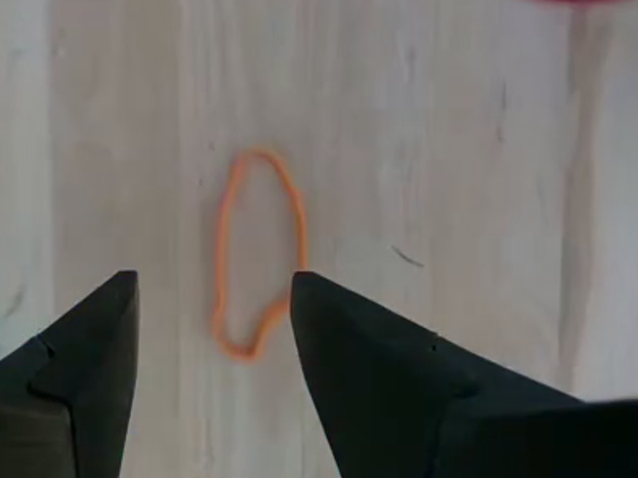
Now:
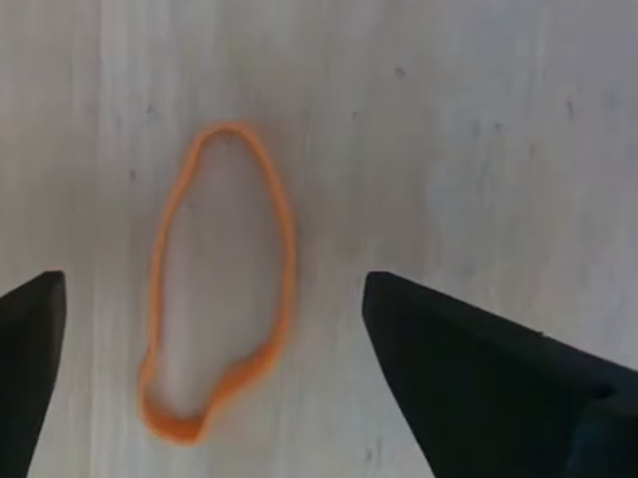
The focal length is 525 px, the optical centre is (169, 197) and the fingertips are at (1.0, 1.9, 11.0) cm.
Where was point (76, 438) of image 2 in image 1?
[171, 362]
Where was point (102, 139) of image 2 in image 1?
[181, 165]
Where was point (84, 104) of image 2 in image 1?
[170, 145]
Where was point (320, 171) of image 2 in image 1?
[314, 176]
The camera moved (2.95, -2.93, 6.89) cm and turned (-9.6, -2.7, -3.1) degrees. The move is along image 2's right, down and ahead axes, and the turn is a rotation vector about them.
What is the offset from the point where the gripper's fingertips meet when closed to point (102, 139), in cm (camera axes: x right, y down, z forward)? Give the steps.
Match in image 1: (181, 165)
Lens distortion: small
Without the rotation = (181, 165) rotated by (9.6, 2.7, 3.1) degrees = (211, 76)
Disparity in x = 211 - 102 = 109 px
Pixels from centre = 211 - 169 = 42 px
Depth = (focal length × move right - pixels from centre × move ahead) / disparity = (525 × 2.95 - 42 × 6.89) / 109 = (1548.75 - 289.38) / 109 = 1259.37 / 109 = 11.6 cm
Right of the camera = (x - centre x) × depth / focal length = (102 - 169) × 11.6 / 525 = -1.5 cm
Down from the camera = (y - centre y) × depth / focal length = (139 - 197) × 11.6 / 525 = -1.3 cm
From the fingertips = (right, down, depth) - fingertips = (-1.5, -1.3, 11.6) - (1.0, 1.9, 11.0) = (-2.5, -3.2, 0.6) cm
Would the fingertips close on that exact spot? no
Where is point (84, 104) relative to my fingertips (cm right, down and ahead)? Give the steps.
Match in image 1: (170, 145)
Lens distortion: small
Without the rotation = (170, 145) rotated by (9.6, 2.7, 3.1) degrees = (201, 55)
Disparity in x = 201 - 84 = 117 px
Pixels from centre = 201 - 169 = 32 px
Depth = (focal length × move right - pixels from centre × move ahead) / disparity = (525 × 2.95 - 32 × 6.89) / 117 = (1548.75 - 220.48) / 117 = 1328.27 / 117 = 11.4 cm
Right of the camera = (x - centre x) × depth / focal length = (84 - 169) × 11.4 / 525 = -1.8 cm
Down from the camera = (y - centre y) × depth / focal length = (104 - 197) × 11.4 / 525 = -2.0 cm
From the fingertips = (right, down, depth) - fingertips = (-1.8, -2.0, 11.4) - (1.0, 1.9, 11.0) = (-2.8, -3.9, 0.4) cm
Would the fingertips close on that exact spot? no
